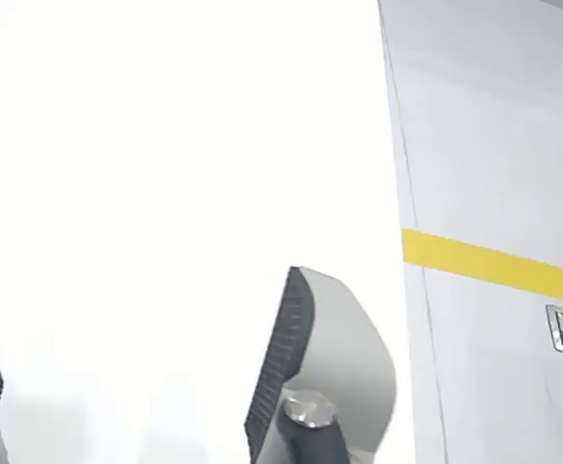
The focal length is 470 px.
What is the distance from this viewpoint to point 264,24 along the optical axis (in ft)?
1.187

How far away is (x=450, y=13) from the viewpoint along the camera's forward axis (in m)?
1.912

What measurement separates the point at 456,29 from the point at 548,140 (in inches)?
19.51

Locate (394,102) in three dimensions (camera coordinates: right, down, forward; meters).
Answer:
(0.299, -0.344, 1.493)

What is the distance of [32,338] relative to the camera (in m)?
0.182

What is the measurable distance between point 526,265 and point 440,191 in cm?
26.3

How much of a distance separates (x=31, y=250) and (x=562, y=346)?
4.161 ft

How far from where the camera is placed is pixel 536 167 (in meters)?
1.569

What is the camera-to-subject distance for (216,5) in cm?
35.6

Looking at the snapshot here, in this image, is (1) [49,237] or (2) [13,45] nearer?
(1) [49,237]

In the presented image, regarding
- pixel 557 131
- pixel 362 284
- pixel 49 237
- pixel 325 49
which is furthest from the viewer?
pixel 557 131

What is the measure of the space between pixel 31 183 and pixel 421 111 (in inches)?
55.64

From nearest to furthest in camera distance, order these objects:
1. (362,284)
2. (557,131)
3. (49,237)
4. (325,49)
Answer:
(49,237), (362,284), (325,49), (557,131)

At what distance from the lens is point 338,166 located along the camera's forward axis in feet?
1.007

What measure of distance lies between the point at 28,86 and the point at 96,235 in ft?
0.361

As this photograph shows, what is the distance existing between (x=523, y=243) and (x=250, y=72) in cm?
120.6

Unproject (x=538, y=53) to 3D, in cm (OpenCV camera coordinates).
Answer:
(88.0, -60.9, 197.4)

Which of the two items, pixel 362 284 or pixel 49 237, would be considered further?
pixel 362 284

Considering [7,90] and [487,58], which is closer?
[7,90]

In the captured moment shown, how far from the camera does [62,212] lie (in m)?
0.220

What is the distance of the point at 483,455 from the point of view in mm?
956

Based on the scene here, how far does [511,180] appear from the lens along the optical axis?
1.489m

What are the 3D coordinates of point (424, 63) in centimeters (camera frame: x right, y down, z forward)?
(41.8, -49.9, 166.1)
